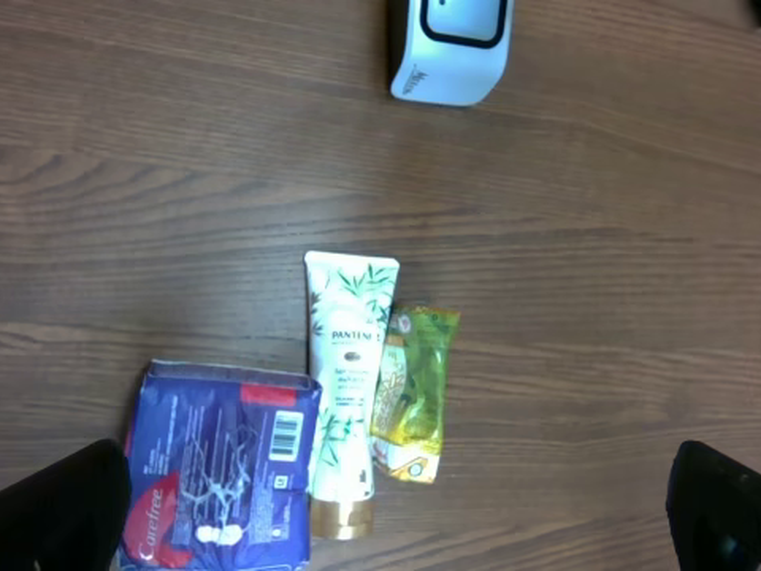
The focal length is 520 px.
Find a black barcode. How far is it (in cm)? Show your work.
Location: (287, 425)
Edge pixels: (282, 460), (289, 411)
Span in pixels = √((289 - 282)² + (460 - 411)²) = 49 px
Actual span ≈ 3.3 cm
Depth = focal length × actual span / span in pixels = 520 × 3.3 / 49 = 35.0 cm
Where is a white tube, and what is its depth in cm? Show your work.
Location: (351, 279)
Edge pixels: (325, 537), (352, 256)
Span in pixels = √((352 - 325)² + (537 - 256)²) = 282 px
Actual span ≈ 21.2 cm
Depth = focal length × actual span / span in pixels = 520 × 21.2 / 282 = 39.1 cm
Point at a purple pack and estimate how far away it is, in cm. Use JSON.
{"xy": [221, 436], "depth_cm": 33.5}
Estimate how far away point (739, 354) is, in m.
0.555
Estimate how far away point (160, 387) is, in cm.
33.0
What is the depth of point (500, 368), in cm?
46.6
